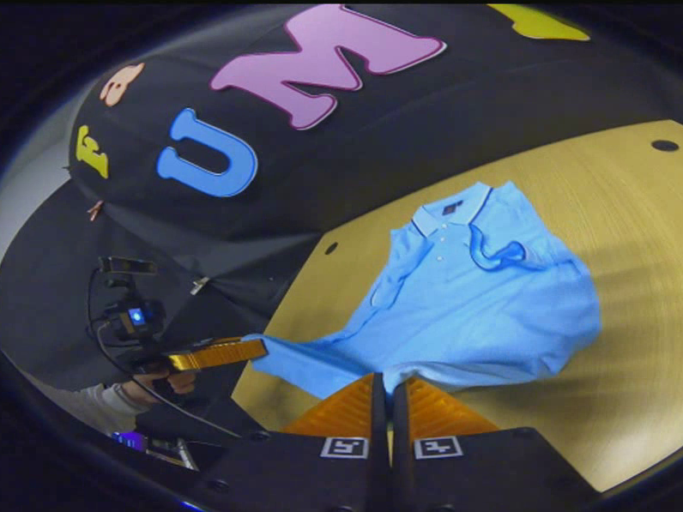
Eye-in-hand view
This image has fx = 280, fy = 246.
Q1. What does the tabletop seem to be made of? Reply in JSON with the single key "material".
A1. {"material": "wood"}

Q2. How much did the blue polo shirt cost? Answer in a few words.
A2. Can't tell from the photo.

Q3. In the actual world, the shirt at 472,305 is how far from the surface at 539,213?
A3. 19.2 cm

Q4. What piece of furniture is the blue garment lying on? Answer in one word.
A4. Table

